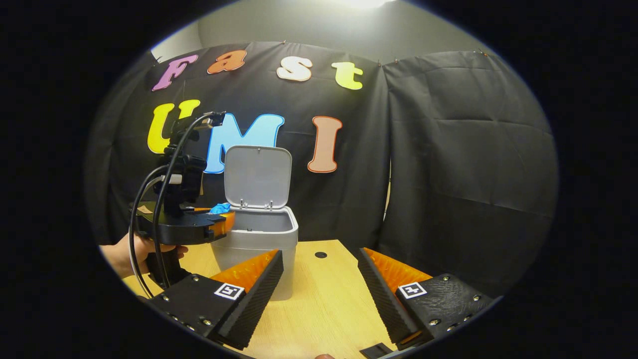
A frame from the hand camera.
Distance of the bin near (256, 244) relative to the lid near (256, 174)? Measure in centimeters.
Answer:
23.1
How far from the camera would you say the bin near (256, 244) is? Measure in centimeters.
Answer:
27.7
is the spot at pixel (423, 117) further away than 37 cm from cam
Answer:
Yes
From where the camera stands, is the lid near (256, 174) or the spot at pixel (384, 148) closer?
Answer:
lid near (256, 174)
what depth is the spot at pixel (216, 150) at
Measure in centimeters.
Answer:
55.2
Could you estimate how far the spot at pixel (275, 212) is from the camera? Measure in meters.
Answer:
0.463
